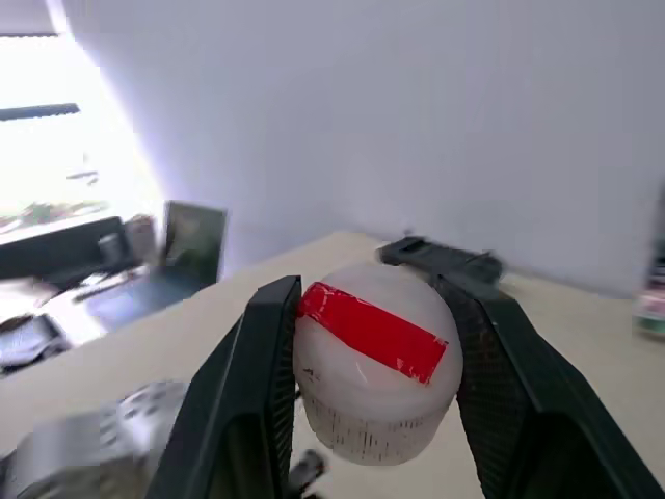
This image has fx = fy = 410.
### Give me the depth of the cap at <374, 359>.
7.4 centimetres

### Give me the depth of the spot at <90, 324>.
102.6 centimetres

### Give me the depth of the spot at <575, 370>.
6.4 centimetres

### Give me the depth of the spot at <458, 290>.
8.4 centimetres

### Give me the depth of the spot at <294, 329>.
8.2 centimetres

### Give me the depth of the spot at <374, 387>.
7.3 centimetres

